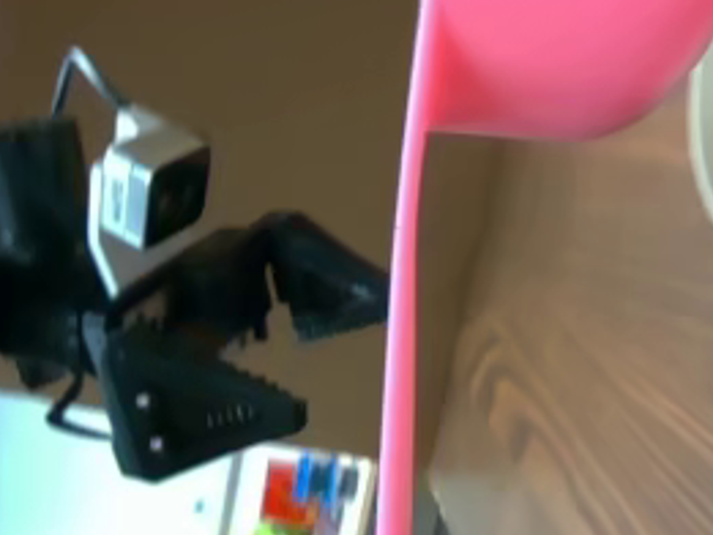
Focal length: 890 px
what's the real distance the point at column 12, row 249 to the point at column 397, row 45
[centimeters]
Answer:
approx 66.7 centimeters
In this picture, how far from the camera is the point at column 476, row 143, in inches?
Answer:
It's roughly 40.7 inches from the lens.
